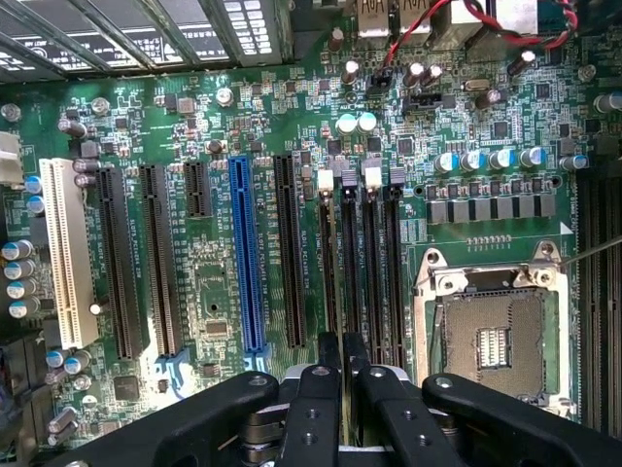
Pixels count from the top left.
<question>How much distance separates the camera from the ram at (338, 278)?</question>
<answer>18.6cm</answer>
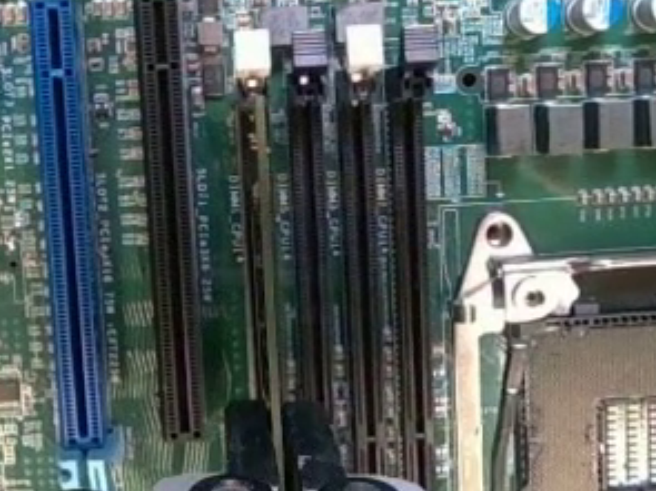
<question>How much distance separates the camera from the open processor socket at (634, 423)?</question>
<answer>20.0cm</answer>
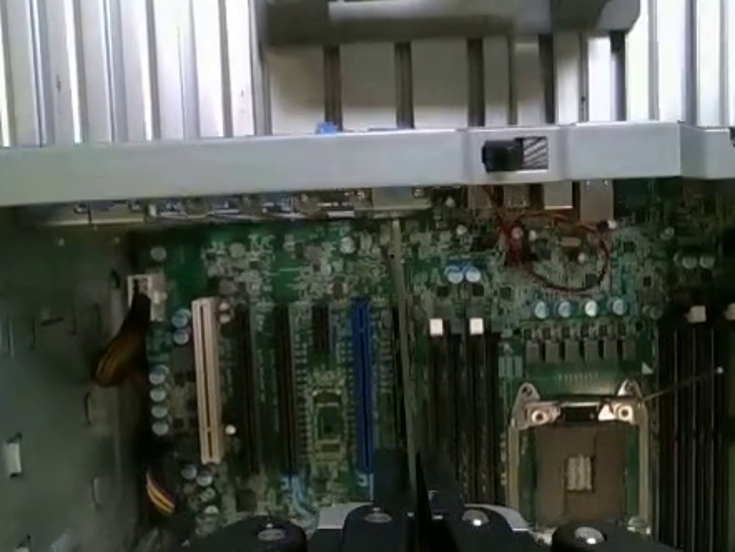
<question>How much distance separates the camera from the spot at pixel (388, 388)?</question>
<answer>35.5cm</answer>
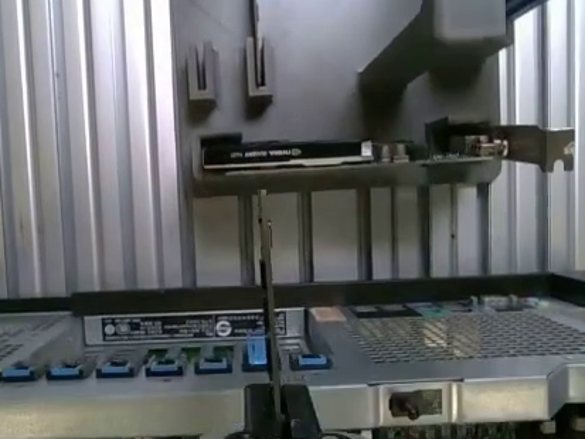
<question>How much distance separates the camera from the spot at pixel (567, 230)?</question>
<answer>40.0cm</answer>
